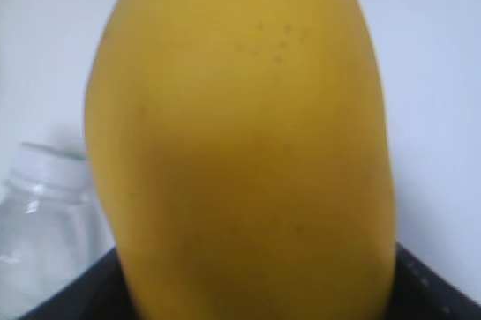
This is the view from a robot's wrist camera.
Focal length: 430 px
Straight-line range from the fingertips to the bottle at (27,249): 15.2 cm.
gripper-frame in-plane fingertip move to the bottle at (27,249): 11.4 cm left / 5.0 cm down.
